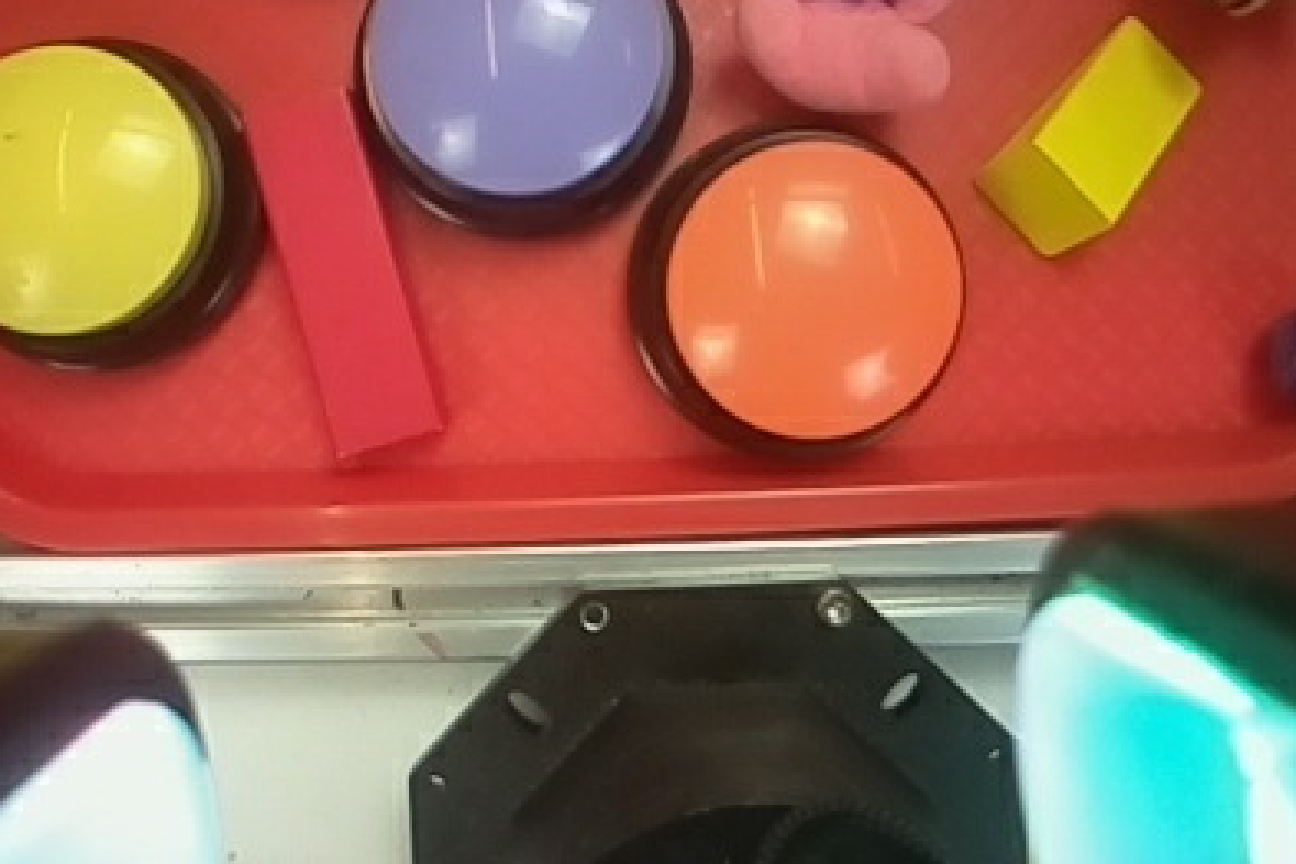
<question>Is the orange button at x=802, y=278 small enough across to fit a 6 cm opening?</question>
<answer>No</answer>
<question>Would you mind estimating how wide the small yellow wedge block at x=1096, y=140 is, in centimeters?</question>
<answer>I'd put it at 3.2 cm.</answer>
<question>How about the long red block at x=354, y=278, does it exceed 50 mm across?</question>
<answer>No</answer>
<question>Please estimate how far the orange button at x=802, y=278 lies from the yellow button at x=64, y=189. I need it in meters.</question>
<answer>Best guess: 0.182 m.</answer>
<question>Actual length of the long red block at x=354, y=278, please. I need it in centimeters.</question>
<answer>It measures roughly 9.5 cm.</answer>
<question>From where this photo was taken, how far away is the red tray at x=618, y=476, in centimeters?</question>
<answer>It's roughly 28.8 cm from the lens.</answer>
